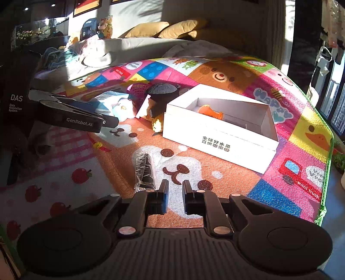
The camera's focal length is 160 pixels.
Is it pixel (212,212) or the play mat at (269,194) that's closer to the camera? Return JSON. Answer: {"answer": "pixel (212,212)"}
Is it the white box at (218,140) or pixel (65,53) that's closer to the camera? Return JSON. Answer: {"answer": "white box at (218,140)"}
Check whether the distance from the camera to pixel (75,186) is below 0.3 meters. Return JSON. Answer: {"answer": true}
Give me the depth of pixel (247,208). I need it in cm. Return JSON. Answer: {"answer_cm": 7.8}
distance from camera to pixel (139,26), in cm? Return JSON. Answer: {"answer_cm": 119.5}
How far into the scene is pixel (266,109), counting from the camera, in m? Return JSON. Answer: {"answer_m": 0.359}
